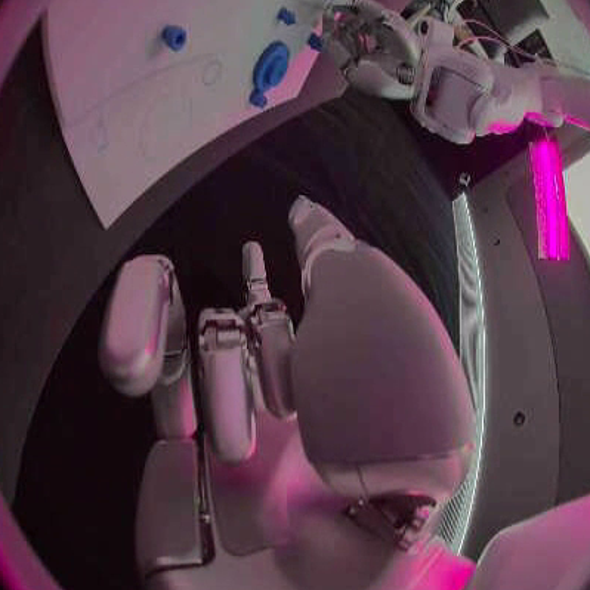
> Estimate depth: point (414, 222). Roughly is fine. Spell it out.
one hundred twenty-seven centimetres
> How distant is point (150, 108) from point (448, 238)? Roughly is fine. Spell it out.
two hundred twenty-six centimetres
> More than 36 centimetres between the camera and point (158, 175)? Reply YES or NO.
NO
